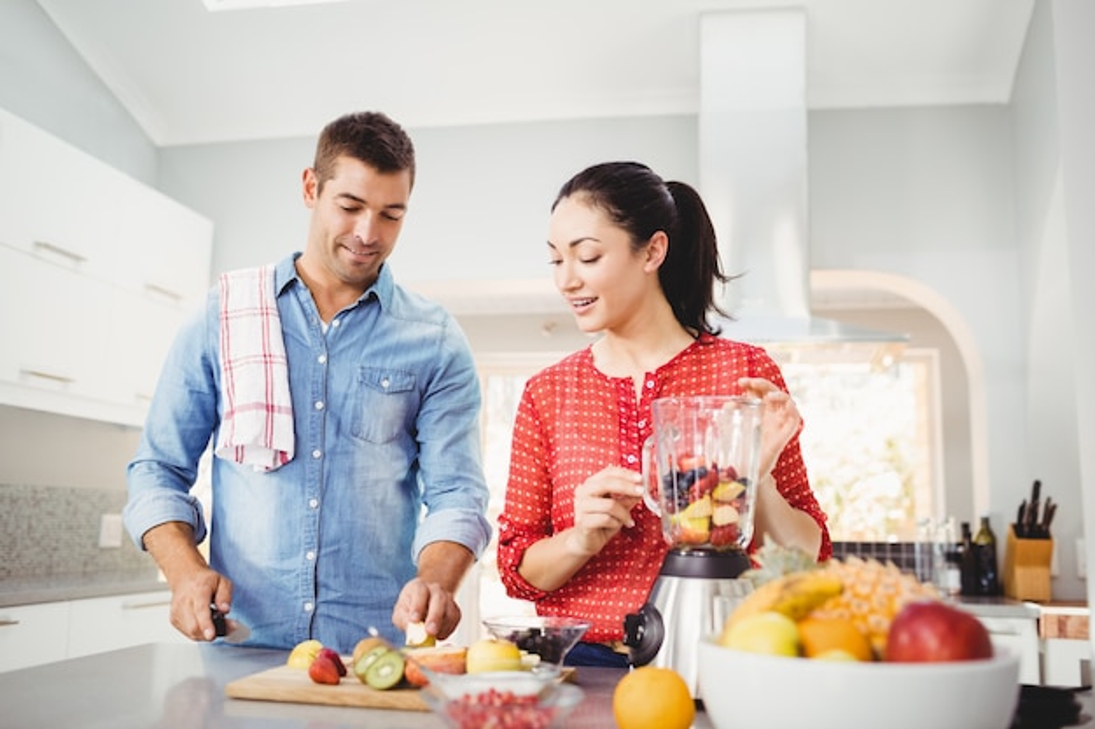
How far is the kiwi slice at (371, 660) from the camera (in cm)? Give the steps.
Edge pixels: (382, 645), (357, 677)
True span ~ 4.5 cm
Span in pixels = sqrt((382 - 357)**2 + (677 - 645)**2) = 41 px
Focal length ~ 1000 px
Depth = focal length * true span / span in pixels = 1000 * 4.5 / 41 = 109.8 cm
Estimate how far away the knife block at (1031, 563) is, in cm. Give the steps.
Edge pixels: (1011, 524), (1008, 597)
True span ~ 24.3 cm
Span in pixels = sqrt((1011 - 1008)**2 + (597 - 524)**2) = 73 px
Depth = focal length * true span / span in pixels = 1000 * 24.3 / 73 = 332.9 cm
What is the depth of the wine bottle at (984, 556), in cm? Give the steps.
Edge pixels: (982, 516), (989, 596)
True span ~ 28.7 cm
Span in pixels = sqrt((989 - 982)**2 + (596 - 516)**2) = 80 px
Depth = focal length * true span / span in pixels = 1000 * 28.7 / 80 = 358.8 cm
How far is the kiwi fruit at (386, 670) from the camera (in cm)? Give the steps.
Edge pixels: (364, 673), (404, 673)
True span ~ 4.3 cm
Span in pixels = 404 - 364 = 40 px
Depth = focal length * true span / span in pixels = 1000 * 4.3 / 40 = 107.5 cm
